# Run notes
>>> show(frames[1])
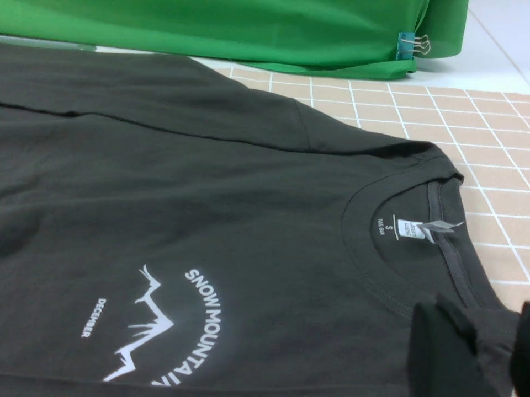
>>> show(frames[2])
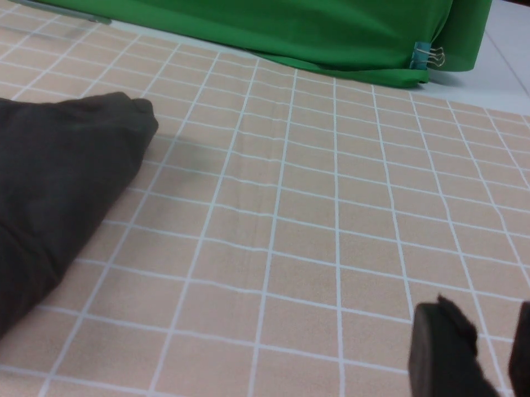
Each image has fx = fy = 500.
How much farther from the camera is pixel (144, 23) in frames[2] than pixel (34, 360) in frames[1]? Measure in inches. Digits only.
14.8
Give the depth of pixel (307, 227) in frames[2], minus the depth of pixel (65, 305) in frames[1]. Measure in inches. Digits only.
2.7
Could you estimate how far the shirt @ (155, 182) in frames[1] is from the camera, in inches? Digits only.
16.2
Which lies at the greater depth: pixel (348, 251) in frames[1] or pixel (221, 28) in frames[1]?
pixel (221, 28) in frames[1]
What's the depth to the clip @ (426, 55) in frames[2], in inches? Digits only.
24.4
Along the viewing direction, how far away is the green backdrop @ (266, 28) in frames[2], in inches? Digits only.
25.1
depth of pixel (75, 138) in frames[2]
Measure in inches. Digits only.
13.2
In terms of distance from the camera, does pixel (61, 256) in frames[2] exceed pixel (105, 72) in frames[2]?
No.
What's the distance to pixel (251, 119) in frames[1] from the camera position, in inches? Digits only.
19.9
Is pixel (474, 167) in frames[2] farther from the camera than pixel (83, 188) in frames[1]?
Yes.
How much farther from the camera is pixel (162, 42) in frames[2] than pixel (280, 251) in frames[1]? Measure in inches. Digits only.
10.5
